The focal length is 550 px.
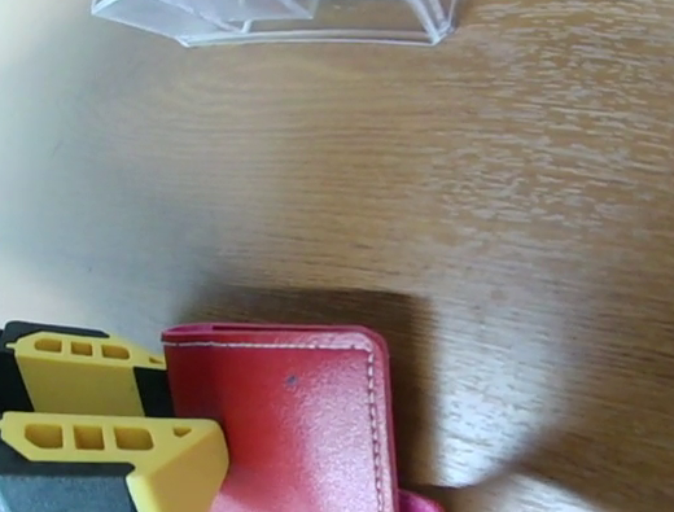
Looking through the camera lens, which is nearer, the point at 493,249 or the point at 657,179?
the point at 657,179

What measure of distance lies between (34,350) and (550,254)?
144 mm

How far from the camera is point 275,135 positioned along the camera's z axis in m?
0.145

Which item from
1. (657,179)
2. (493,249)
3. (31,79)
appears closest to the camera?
(657,179)

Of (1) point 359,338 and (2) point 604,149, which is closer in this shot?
(2) point 604,149

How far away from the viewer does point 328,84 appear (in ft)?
0.438

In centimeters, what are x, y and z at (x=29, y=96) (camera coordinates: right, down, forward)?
(-17.4, -9.4, 25.7)

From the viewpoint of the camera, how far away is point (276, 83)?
0.472ft

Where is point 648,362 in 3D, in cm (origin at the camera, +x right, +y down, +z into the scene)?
(6.0, 1.9, 9.3)

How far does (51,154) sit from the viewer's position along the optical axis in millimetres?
236

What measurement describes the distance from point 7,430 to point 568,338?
127 mm

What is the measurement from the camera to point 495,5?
0.347ft

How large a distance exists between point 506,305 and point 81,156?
0.189m

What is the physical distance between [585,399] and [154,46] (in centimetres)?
17.6

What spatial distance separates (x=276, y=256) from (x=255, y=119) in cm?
3.9

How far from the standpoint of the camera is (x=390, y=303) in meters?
0.128

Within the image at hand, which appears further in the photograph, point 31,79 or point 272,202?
point 31,79

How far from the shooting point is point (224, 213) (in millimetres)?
159

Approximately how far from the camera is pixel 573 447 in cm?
10.3

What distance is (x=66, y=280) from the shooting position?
0.233 m

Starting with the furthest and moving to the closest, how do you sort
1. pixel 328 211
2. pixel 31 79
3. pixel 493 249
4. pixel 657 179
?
pixel 31 79 → pixel 328 211 → pixel 493 249 → pixel 657 179

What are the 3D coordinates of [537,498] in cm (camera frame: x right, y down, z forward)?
(4.4, 5.4, 10.8)
